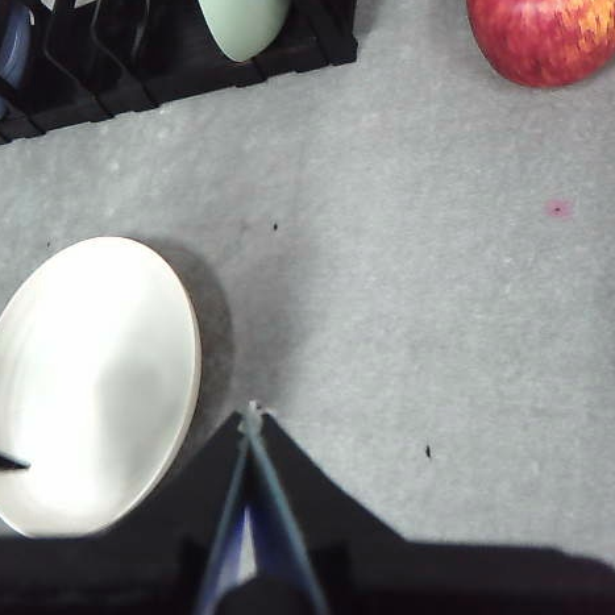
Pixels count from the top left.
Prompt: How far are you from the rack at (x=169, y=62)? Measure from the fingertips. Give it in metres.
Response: 0.402 m

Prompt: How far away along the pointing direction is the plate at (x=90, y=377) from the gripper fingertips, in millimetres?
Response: 262 mm

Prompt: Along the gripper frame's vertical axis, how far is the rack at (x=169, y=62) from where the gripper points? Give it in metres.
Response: up: 0.084 m

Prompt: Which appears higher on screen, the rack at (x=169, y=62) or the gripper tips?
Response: the rack at (x=169, y=62)

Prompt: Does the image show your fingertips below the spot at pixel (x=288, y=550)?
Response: no

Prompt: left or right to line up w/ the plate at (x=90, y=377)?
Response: left

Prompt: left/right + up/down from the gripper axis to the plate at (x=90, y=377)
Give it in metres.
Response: left: 0.118 m and down: 0.126 m

